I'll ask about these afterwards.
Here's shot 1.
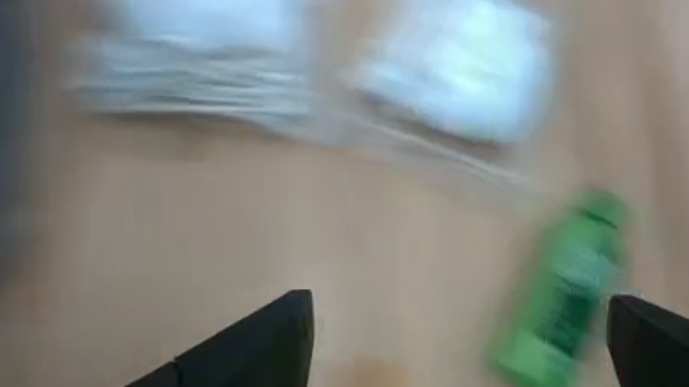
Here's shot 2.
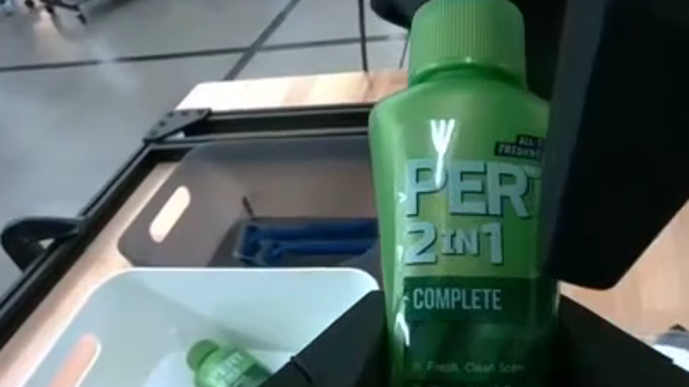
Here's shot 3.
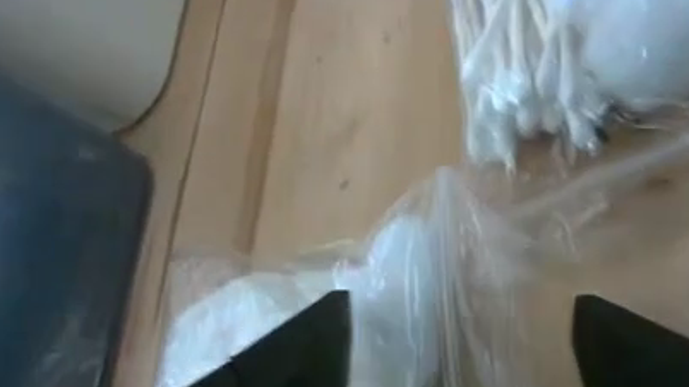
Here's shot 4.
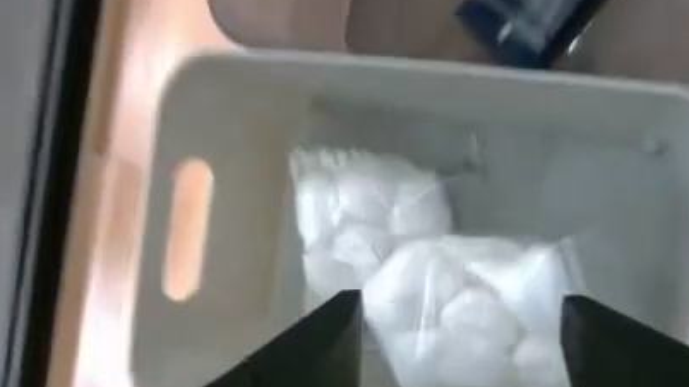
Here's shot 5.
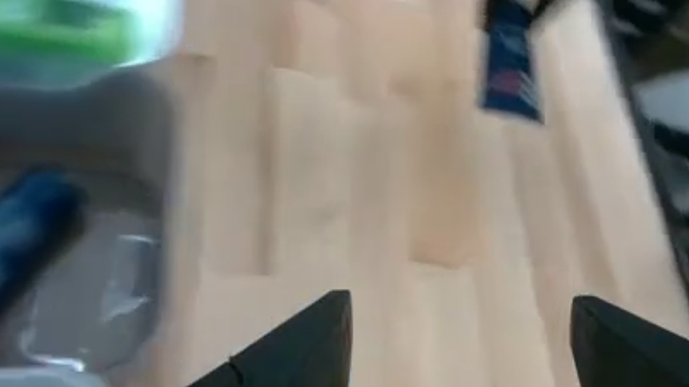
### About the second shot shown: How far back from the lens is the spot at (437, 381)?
80 mm.

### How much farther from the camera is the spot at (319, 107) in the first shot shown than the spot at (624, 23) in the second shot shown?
192 mm.

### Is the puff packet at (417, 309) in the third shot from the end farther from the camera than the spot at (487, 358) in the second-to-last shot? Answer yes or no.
No.

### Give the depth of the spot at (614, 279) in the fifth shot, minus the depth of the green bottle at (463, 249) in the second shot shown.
309 mm.

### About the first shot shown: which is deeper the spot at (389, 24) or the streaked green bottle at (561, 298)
The spot at (389, 24).

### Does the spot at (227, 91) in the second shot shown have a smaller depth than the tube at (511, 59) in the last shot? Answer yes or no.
No.

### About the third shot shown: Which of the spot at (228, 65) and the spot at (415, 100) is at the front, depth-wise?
The spot at (415, 100).

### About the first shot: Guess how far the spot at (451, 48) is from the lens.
250 mm.

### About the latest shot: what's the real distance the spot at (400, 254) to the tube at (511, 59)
145 mm.

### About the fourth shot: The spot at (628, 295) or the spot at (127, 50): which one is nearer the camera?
The spot at (628, 295).

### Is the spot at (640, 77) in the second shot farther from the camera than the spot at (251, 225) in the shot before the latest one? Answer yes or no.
No.

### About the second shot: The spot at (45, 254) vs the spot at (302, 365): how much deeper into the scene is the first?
463 mm.

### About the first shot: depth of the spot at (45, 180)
224 mm.

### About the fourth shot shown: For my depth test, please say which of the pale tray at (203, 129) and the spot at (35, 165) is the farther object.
The spot at (35, 165).

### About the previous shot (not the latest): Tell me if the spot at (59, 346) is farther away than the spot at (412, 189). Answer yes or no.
Yes.

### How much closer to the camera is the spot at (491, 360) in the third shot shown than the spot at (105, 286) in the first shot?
99 mm.

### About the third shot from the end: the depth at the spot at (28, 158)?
190 mm.

